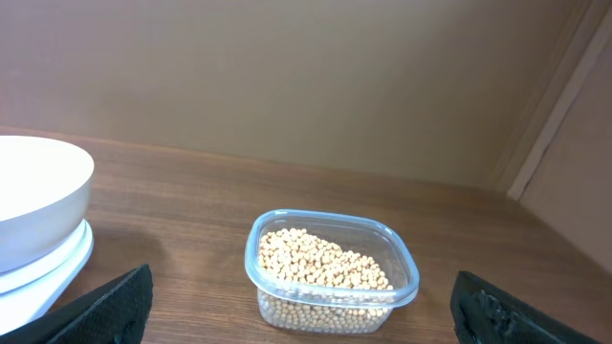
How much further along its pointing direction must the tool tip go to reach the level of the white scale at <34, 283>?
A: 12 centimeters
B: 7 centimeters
A

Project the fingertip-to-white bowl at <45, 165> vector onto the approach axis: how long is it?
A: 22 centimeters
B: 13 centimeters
A

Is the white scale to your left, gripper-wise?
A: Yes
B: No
A

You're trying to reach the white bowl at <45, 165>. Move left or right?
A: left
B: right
A

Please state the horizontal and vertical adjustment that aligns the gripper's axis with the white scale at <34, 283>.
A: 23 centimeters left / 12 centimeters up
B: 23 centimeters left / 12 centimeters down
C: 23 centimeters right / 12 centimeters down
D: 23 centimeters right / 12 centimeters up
B

